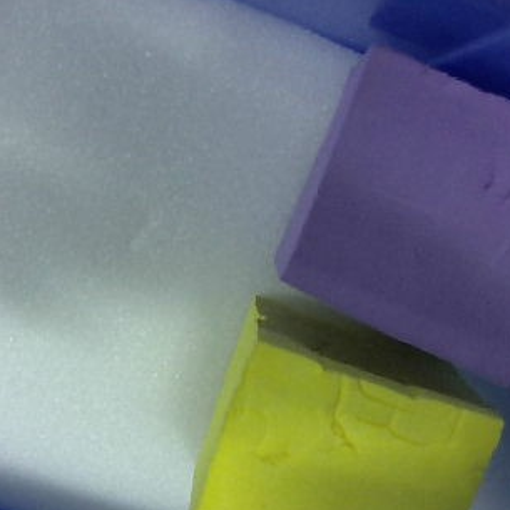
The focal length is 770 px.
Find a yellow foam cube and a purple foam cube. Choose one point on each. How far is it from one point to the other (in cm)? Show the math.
Yellow foam cube: pixel (343, 487), depth ≈ 18.2 cm
Purple foam cube: pixel (440, 224), depth ≈ 16.9 cm
Difference across the image ≈ 6.4 cm
Depth difference = 18.2 - 16.9 = 1.3 cm
Total distance = √(difference across the image² + depth difference²) = √(6.4² + 1.3²) = 6.5 cm
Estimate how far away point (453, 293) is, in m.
0.172
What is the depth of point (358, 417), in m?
0.178
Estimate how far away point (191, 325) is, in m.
0.234
